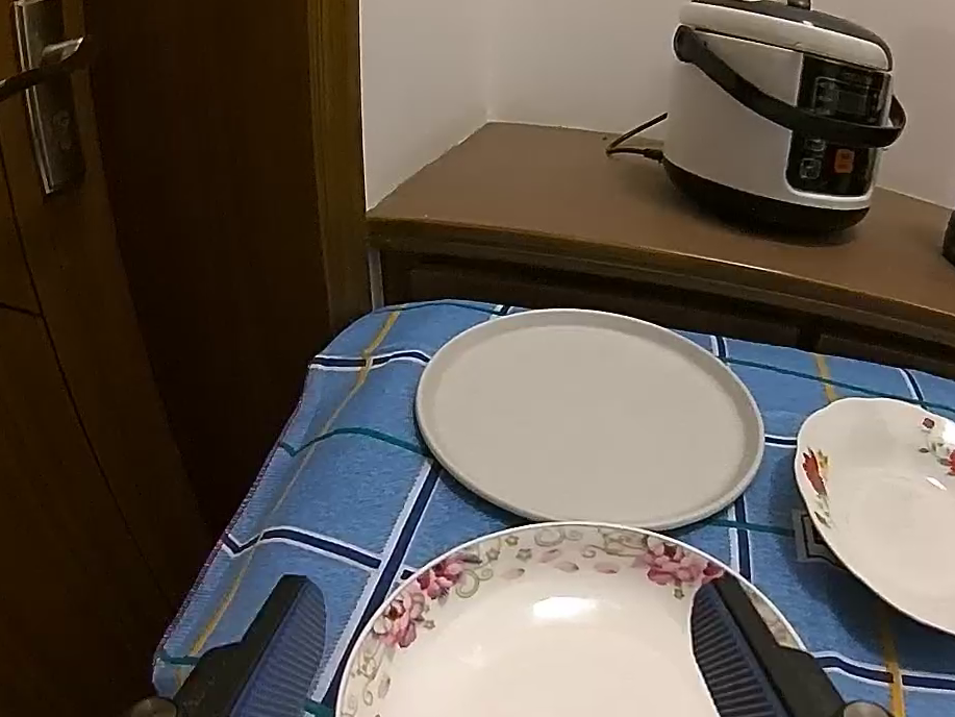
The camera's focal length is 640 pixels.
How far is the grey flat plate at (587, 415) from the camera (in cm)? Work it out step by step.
Physical span ≈ 20.6 cm
Edge pixels: (414, 404), (764, 432)
Apparent span = √((764 - 414)² + (432 - 404)²) = 351 px
Depth = focal length × physical span / apparent span = 640 × 20.6 / 351 = 37.6 cm
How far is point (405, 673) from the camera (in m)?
0.225
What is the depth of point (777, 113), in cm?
43.3
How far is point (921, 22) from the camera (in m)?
0.579
